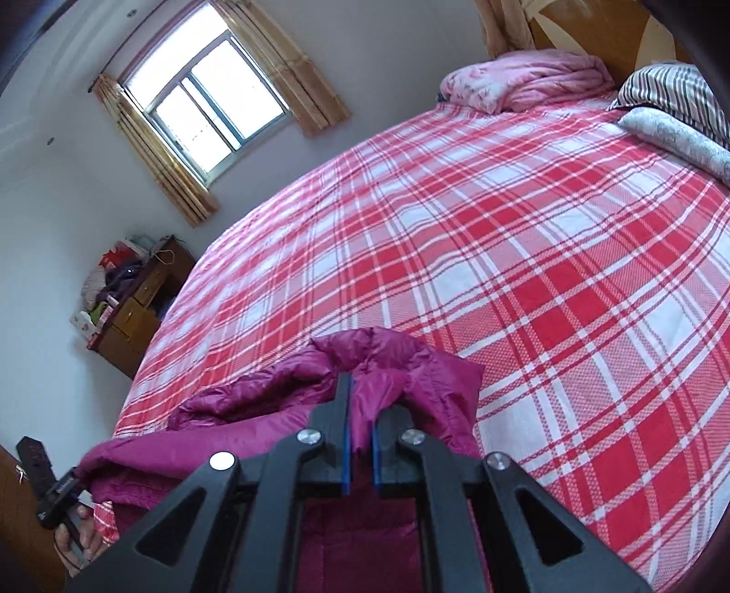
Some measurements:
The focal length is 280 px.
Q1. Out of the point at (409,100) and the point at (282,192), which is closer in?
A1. point at (282,192)

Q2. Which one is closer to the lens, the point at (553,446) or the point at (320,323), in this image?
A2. point at (553,446)

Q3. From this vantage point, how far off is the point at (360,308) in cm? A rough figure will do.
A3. 33

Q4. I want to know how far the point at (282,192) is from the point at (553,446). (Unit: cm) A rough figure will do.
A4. 131

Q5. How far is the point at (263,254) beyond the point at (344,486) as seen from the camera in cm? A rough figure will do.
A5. 62

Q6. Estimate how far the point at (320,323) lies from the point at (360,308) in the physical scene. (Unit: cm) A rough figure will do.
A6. 6

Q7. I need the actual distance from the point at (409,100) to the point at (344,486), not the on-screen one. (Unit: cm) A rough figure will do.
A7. 215

